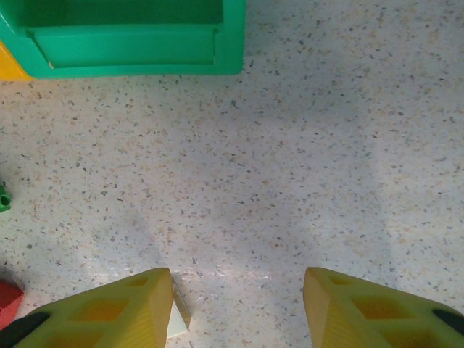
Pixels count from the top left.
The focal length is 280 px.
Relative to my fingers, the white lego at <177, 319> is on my left.
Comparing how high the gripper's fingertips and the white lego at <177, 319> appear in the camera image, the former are higher.
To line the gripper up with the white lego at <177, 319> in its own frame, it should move 4.0 cm left and 10.6 cm down.
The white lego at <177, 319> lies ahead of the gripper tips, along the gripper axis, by 6.5 cm.
